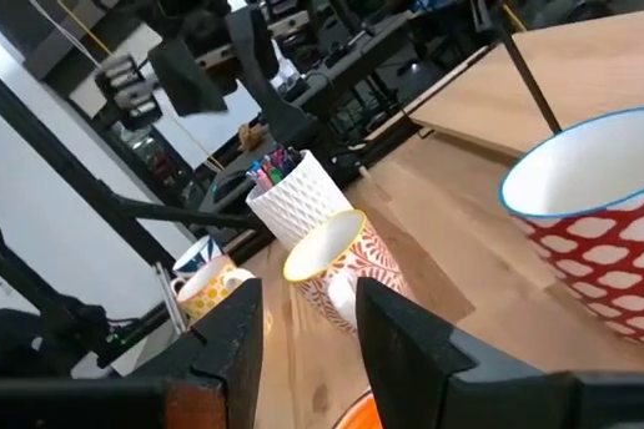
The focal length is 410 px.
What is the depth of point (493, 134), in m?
0.425
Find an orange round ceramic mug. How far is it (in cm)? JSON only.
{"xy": [360, 424], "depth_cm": 18.1}
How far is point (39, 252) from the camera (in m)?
2.631
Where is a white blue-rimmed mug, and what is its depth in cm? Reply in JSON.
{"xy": [584, 186], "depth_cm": 22.9}
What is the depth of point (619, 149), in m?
0.215
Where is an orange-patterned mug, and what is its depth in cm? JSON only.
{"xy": [348, 260], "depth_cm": 30.4}
